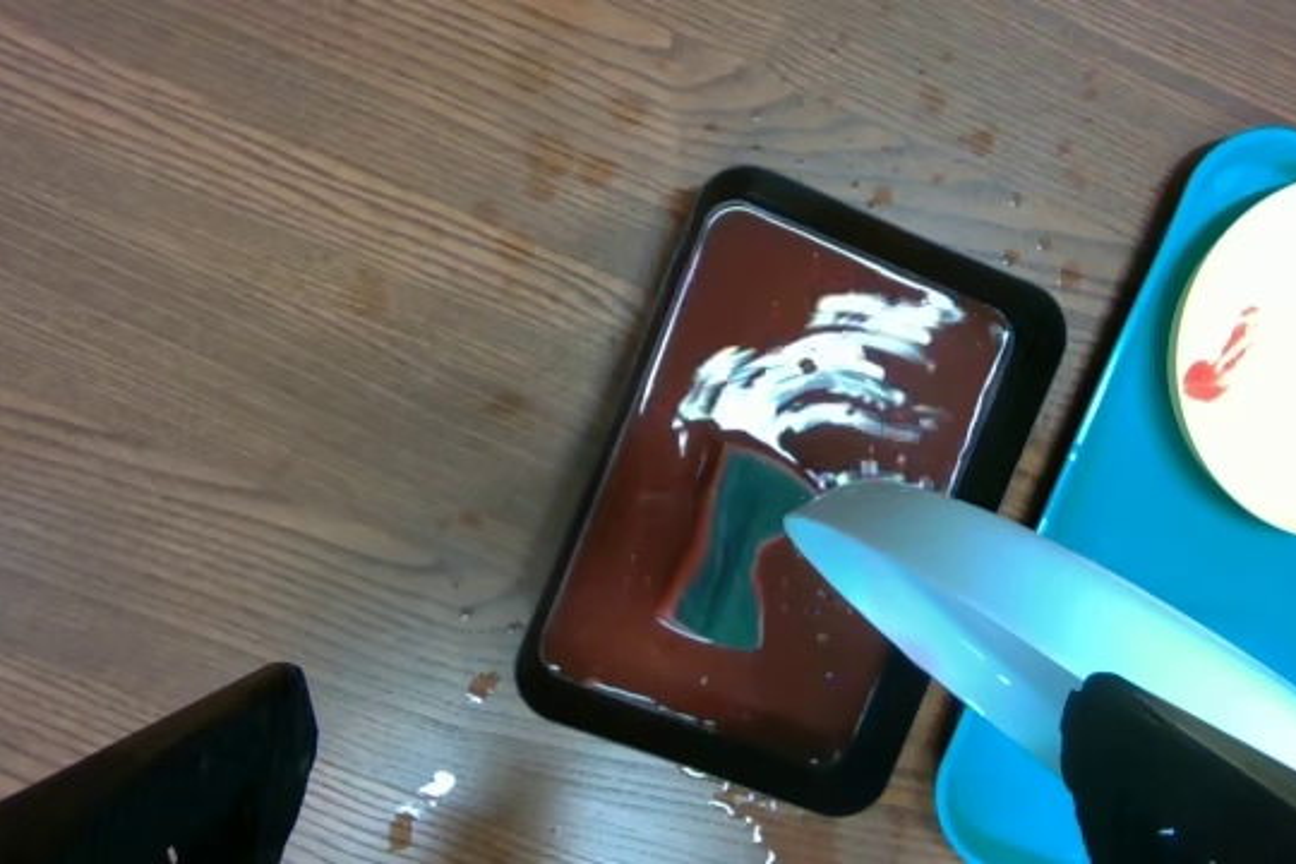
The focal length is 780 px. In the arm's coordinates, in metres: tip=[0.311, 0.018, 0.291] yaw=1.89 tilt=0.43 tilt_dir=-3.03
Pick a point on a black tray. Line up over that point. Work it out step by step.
Black tray: at (618, 481)
Going straight down, the gripper lands at: (635, 477)
Error right in the picture ≈ -0.008 m
Error up in the picture ≈ -0.002 m
Picture right, in the arm's axes = (cos(yaw), sin(yaw)) = (cos(1.89), sin(1.89)) = (-0.314, 0.949)
Picture up, in the arm's axes = (-sin(yaw), cos(yaw)) = (-0.949, -0.314)
Move = error right · picture right + error up · picture up = -0.008 · (-0.314, 0.949) + (-0.002) · (-0.949, -0.314) = (0.004, -0.007) m
Target = tip + move = (0.311, 0.018) + (0.004, -0.007) = (0.315, 0.011) m
Length of the move = √(0.004² + (-0.007)²) = 0.008 m
Lined up to begin with (within 0.02 m)? 0.008 < 0.02, so yes
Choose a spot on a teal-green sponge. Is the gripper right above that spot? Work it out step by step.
Teal-green sponge: at (740, 553)
Going straight down, the gripper lands at: (635, 477)
Error right in the picture ≈ 0.054 m
Error up in the picture ≈ -0.039 m
Picture right, in the arm's axes = (cos(yaw), sin(yaw)) = (cos(1.89), sin(1.89)) = (-0.314, 0.949)
Picture up, in the arm's axes = (-sin(yaw), cos(yaw)) = (-0.949, -0.314)
Move = error right · picture right + error up · picture up = 0.054 · (-0.314, 0.949) + (-0.039) · (-0.949, -0.314) = (0.020, 0.063) m
Target = tip + move = (0.311, 0.018) + (0.020, 0.063) = (0.331, 0.081) m
Length of the move = √(0.020² + 0.063²) = 0.066 m
Lined up (within 0.02 m)? 0.066 ≥ 0.02, so no
